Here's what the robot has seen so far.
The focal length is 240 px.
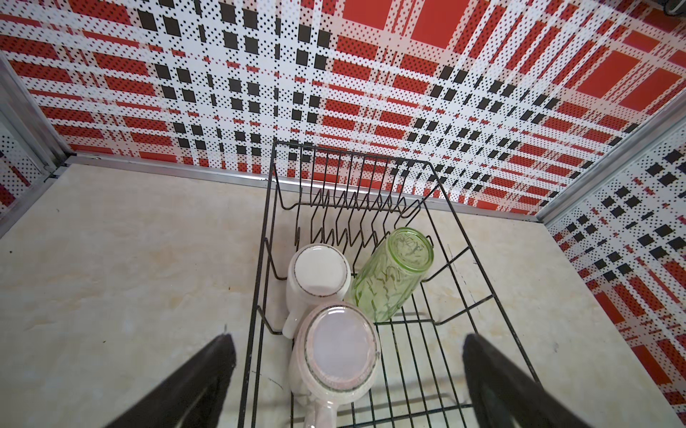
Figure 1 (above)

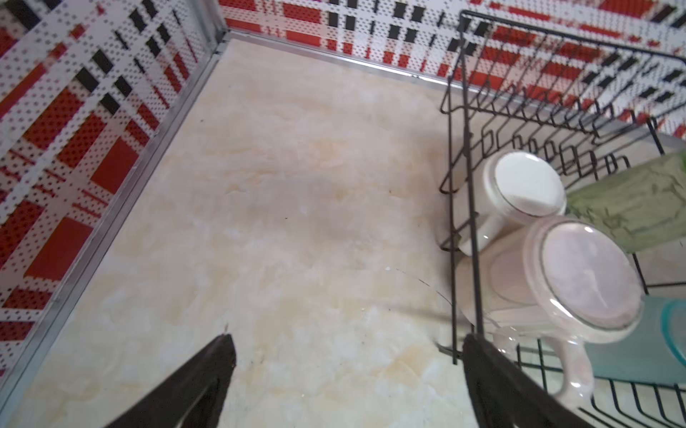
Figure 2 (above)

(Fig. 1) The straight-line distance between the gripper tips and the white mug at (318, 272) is 221 mm.
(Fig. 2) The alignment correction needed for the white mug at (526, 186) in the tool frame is 177 mm right and 3 mm up.
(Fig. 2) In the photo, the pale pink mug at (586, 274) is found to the right of the gripper.
